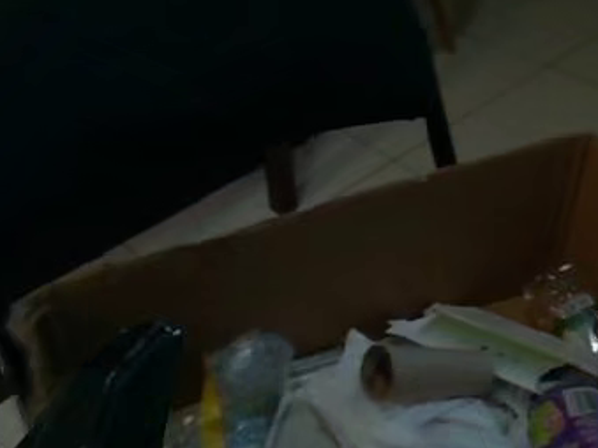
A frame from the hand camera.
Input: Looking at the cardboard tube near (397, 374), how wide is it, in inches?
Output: About 1.4 in.
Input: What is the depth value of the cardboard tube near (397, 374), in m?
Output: About 0.495 m.
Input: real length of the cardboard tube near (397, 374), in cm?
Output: My estimate is 10.0 cm.
